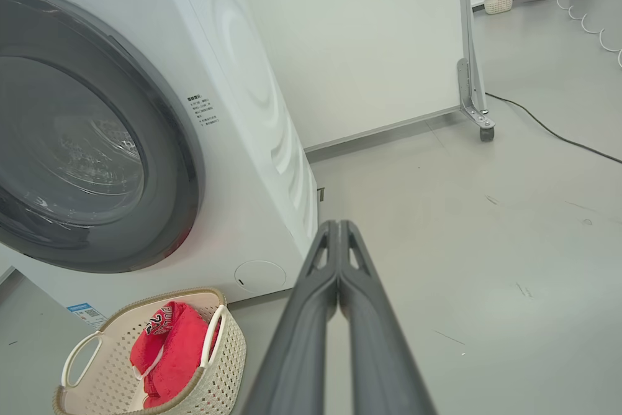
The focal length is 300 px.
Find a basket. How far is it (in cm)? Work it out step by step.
Pixel: (100, 399)
Opposite edges: (68, 356), (244, 356)
Apparent size = 244 - 68 = 176 px
True size ≈ 31.8 cm
Distance = focal length × true size / apparent size = 300 × 31.8 / 176 = 54.2 cm
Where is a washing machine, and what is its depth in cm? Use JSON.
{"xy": [117, 157], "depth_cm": 50.7}
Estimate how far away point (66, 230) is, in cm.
54.9
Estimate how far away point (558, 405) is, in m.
0.40
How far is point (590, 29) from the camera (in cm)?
146.1
